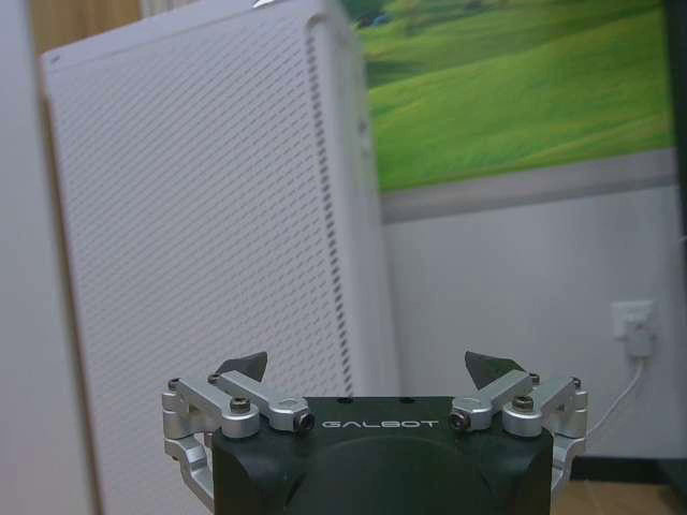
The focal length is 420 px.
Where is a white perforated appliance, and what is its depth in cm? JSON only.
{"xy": [213, 147], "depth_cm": 67.9}
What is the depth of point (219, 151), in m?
0.675
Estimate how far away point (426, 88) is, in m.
1.064
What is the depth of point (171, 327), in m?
0.722
